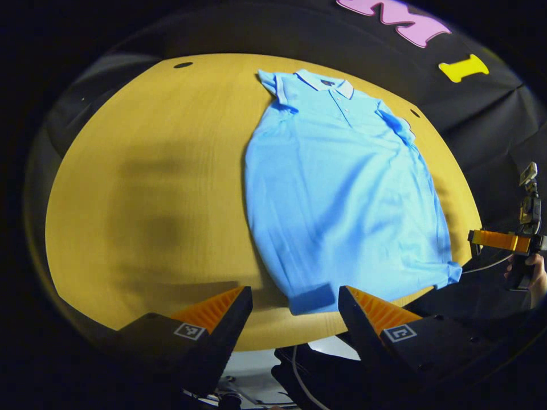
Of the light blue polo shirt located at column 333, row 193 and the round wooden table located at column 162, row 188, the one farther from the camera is the light blue polo shirt.
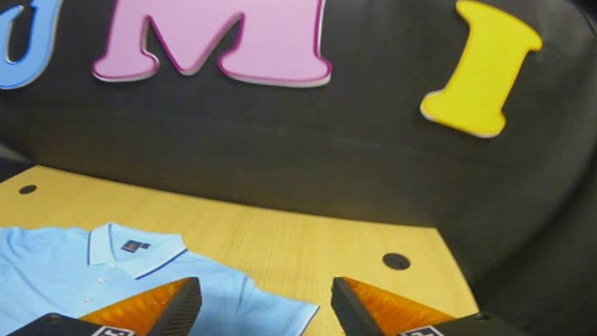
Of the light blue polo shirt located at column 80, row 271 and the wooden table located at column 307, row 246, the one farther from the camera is the wooden table.
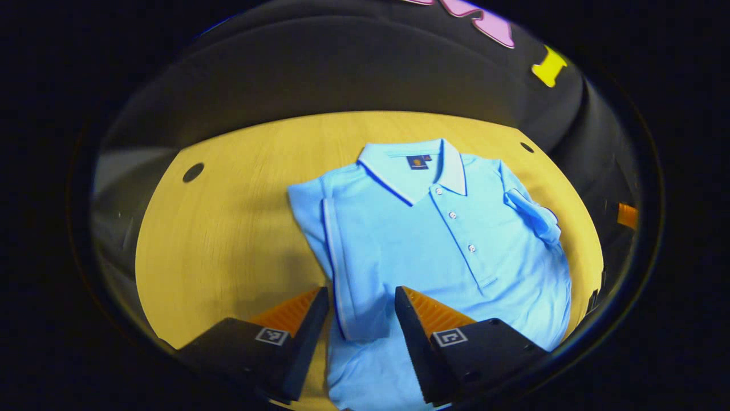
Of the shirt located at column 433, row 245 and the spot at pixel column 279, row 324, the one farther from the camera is the shirt located at column 433, row 245.
